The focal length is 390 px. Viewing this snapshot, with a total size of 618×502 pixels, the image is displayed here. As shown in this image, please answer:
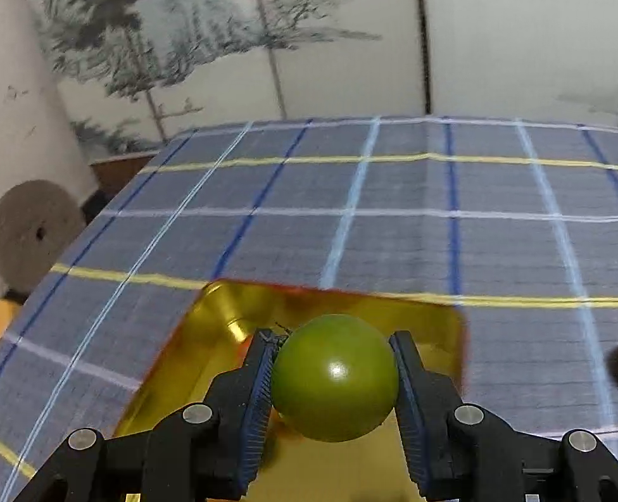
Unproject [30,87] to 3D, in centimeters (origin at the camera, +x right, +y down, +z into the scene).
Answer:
(-121.0, -68.2, 125.0)

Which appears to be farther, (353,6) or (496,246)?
(353,6)

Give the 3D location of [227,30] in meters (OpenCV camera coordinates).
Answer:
(-0.256, -0.661, 1.025)

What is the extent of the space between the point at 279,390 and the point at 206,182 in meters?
0.435

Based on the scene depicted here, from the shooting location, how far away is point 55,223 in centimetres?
138.3

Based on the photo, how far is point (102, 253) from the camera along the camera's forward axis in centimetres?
41.7

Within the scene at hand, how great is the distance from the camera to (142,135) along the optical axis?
4.543ft

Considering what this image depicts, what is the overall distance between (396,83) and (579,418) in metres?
0.842

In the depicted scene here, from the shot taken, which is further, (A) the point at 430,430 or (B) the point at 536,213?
(B) the point at 536,213

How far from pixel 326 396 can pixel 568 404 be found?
0.662ft

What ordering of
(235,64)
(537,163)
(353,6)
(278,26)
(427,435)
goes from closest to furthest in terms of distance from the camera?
(427,435) < (537,163) < (353,6) < (278,26) < (235,64)

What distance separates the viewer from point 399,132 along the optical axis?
1.655ft

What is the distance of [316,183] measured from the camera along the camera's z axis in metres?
0.440

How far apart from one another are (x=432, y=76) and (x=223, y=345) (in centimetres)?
76.3

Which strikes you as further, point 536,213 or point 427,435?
point 536,213

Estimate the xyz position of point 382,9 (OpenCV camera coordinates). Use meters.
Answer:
(0.161, -0.545, 0.748)

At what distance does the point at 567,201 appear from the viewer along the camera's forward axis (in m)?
0.337

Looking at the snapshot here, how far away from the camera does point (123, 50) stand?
3.726 feet

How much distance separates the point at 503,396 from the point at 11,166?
1751mm

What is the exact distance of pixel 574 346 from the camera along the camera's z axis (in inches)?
8.79

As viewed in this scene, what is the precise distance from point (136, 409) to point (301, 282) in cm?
17.1

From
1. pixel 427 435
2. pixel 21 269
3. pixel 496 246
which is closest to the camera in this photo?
pixel 427 435

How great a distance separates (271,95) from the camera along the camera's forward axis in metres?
1.137
